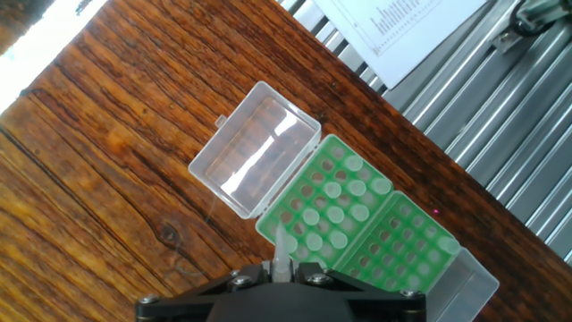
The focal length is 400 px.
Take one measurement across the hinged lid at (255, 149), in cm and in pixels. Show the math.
Real size ≈ 9.5 cm
Edges: (220, 121), (288, 176)
Size in the image = sqrt((288 - 220)^2 + (176 - 121)^2) = 87 px
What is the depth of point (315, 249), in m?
0.390
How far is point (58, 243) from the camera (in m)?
0.503
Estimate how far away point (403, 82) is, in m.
0.547
